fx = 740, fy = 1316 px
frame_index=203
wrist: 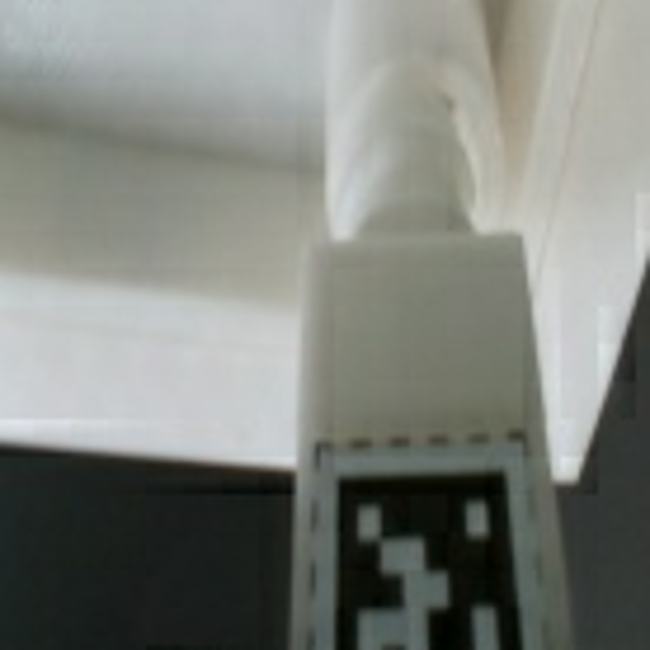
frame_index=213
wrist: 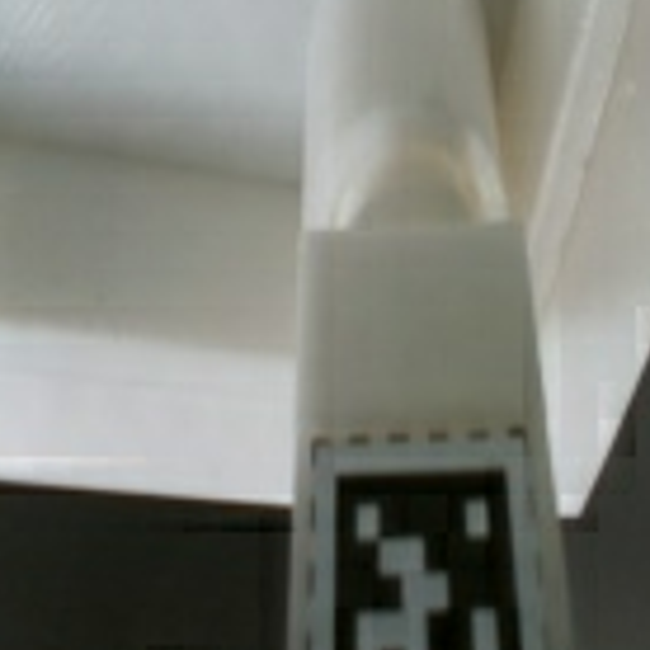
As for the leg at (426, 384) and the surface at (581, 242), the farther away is the surface at (581, 242).
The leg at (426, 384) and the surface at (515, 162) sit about 2.0 inches from each other.
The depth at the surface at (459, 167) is 4.2 inches.
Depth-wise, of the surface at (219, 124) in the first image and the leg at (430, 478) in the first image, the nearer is the leg at (430, 478) in the first image.
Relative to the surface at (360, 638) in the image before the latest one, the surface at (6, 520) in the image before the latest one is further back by 5.7 inches.
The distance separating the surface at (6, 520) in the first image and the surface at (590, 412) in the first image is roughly 6.3 inches.
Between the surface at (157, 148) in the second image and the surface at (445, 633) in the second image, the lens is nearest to the surface at (445, 633) in the second image.
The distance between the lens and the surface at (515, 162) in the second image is 4.9 inches.
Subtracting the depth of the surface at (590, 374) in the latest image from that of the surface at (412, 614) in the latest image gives -2.4 inches.
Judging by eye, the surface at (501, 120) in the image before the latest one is 5.7 inches from the camera.
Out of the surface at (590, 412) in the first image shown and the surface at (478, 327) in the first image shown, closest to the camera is the surface at (478, 327) in the first image shown.
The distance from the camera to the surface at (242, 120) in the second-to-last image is 6.2 inches.
